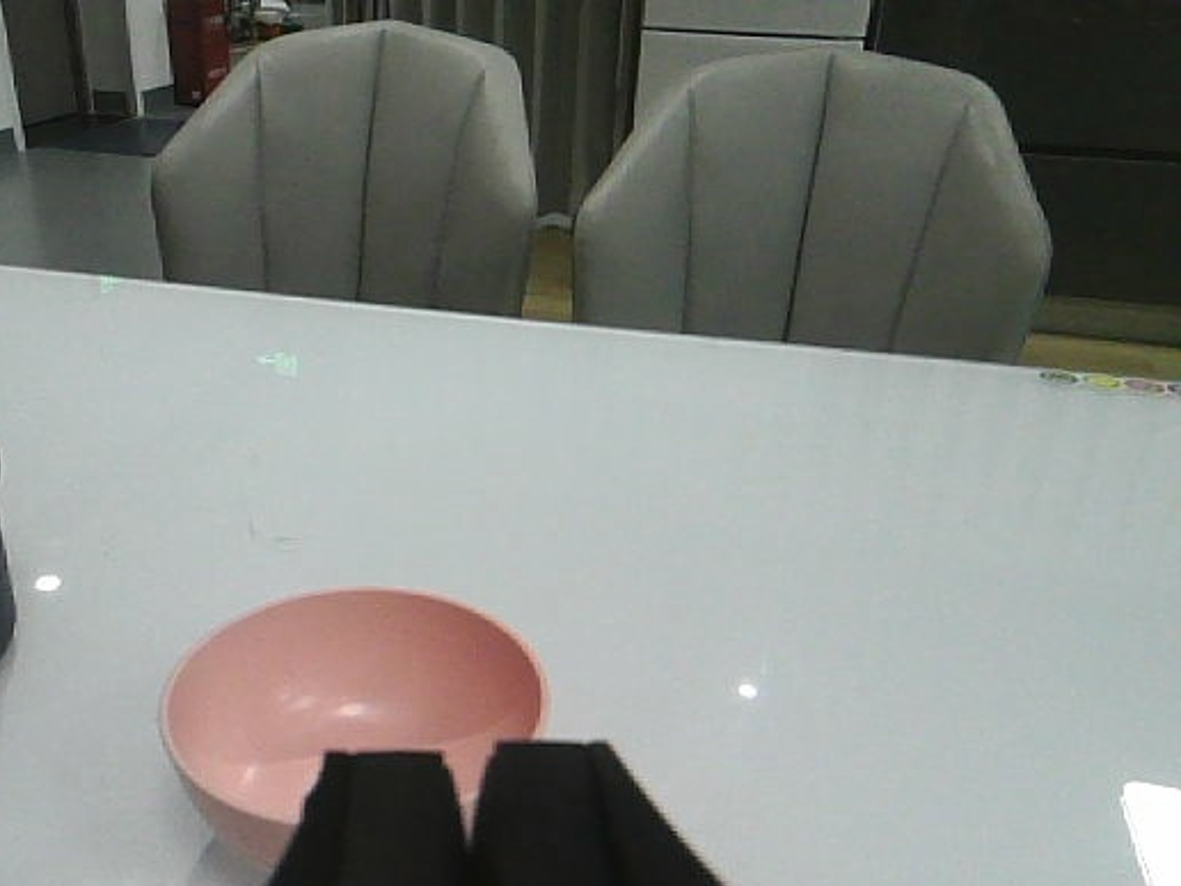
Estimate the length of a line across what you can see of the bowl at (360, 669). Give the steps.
Actual size ~ 13.3 cm
Opposite edges: (175, 760), (535, 661)
Size in pixels = sqrt((535 - 175)**2 + (760 - 661)**2) = 373 px
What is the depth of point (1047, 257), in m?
1.050
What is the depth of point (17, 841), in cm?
40.9
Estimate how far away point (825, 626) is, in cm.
52.7
